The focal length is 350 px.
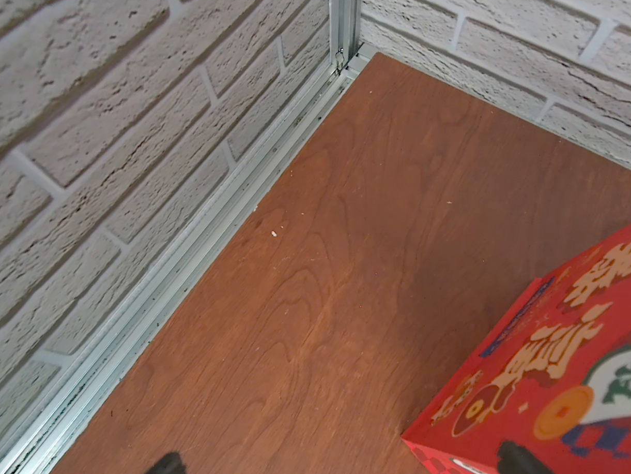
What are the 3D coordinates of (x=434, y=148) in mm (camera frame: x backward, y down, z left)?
(-427, -102, -150)

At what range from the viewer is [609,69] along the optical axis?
0.37 m

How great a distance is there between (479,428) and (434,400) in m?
0.13

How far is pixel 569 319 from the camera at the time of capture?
7.64 inches

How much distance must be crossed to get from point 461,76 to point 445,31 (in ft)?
0.20

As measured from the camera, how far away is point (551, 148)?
0.42 meters

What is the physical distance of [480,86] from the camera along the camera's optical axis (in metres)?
0.47

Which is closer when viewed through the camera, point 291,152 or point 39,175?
point 39,175

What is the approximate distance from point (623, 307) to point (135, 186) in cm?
37.8

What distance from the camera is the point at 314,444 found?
299mm

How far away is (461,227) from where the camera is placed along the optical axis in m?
0.38

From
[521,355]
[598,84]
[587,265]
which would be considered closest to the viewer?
[521,355]

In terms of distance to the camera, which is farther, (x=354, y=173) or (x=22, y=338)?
(x=354, y=173)

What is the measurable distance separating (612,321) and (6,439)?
499mm

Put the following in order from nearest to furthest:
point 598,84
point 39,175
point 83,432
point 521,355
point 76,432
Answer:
point 521,355
point 39,175
point 83,432
point 76,432
point 598,84

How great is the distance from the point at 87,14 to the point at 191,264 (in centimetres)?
22.2

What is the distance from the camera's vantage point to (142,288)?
407mm

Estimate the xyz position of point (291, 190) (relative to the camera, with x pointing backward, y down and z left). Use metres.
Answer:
(-0.410, -0.049, 0.025)

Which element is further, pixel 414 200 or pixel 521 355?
pixel 414 200

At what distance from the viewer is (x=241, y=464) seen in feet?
0.97

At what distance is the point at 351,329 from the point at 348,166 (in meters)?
0.18

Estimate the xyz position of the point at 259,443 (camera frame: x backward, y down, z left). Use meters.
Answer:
(-0.303, 0.171, 0.048)

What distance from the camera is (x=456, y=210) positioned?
38.9cm
